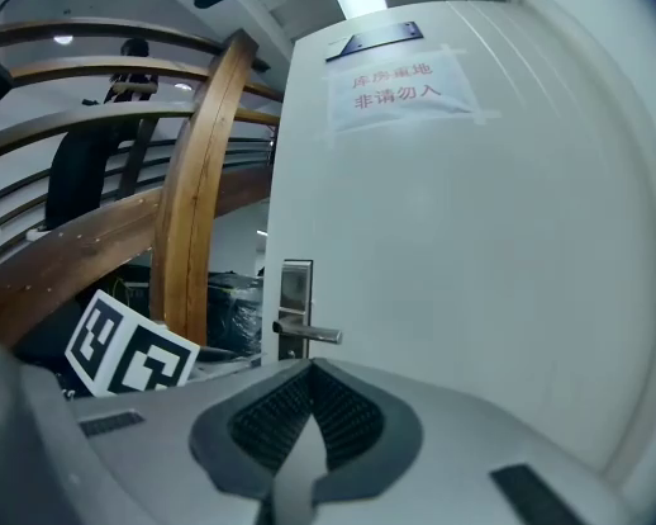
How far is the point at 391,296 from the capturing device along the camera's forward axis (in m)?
0.30

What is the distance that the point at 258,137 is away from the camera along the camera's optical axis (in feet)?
8.34

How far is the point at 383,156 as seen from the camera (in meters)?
0.32

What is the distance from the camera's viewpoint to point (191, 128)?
18.71 inches

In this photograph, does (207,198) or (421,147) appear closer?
(421,147)

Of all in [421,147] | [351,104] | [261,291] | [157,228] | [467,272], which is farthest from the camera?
[261,291]

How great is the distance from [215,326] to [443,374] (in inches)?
42.90

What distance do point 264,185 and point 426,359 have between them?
108.3cm

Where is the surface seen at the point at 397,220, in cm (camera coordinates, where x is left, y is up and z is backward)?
(-11.4, 7.0, -30.5)

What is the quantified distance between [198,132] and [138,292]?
0.81 metres

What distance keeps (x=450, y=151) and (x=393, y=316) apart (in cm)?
29.4

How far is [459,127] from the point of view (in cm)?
26.6

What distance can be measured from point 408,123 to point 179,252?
2.161 ft

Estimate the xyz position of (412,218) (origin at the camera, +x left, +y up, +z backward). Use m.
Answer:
(-0.137, 0.070, -0.295)

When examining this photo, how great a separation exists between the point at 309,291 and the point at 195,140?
0.62m

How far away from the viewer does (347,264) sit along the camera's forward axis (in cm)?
33.5

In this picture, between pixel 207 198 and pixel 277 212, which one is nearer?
pixel 277 212

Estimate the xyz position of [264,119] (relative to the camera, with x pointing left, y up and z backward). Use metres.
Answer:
(0.329, 0.762, -0.846)

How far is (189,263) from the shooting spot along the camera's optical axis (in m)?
0.50

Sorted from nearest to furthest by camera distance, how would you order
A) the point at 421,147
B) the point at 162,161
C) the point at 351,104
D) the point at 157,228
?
1. the point at 421,147
2. the point at 351,104
3. the point at 157,228
4. the point at 162,161

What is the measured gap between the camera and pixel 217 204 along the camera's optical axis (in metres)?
0.73

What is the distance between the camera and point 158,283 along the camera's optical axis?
0.45 meters

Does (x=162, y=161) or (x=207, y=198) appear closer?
(x=207, y=198)
